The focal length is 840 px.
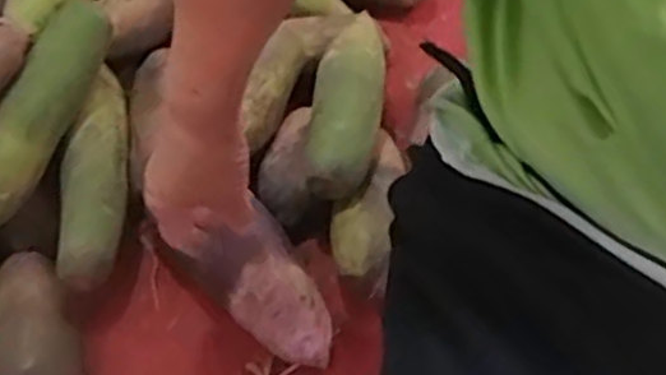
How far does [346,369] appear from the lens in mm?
664

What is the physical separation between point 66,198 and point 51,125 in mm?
59

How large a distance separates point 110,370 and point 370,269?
0.755 feet

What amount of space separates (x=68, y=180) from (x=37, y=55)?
10.3 cm

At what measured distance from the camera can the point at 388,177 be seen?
2.353 feet

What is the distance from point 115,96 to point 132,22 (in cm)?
7.4

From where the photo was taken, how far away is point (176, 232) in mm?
571

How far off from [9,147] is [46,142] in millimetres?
28

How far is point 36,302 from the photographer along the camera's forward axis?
65.8 centimetres

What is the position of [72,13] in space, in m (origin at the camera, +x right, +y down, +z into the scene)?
(-0.222, -0.148, 0.726)

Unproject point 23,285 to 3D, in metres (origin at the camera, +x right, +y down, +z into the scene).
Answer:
(-0.246, 0.078, 0.671)

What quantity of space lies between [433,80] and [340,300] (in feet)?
0.684

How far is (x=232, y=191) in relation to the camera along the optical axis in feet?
1.753

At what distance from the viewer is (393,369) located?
331 millimetres

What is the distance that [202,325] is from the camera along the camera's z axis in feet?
2.273

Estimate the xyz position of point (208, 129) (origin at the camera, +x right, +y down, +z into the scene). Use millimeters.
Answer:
(-71, -33, 485)

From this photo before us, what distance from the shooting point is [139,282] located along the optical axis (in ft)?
2.398

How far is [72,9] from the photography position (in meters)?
0.731
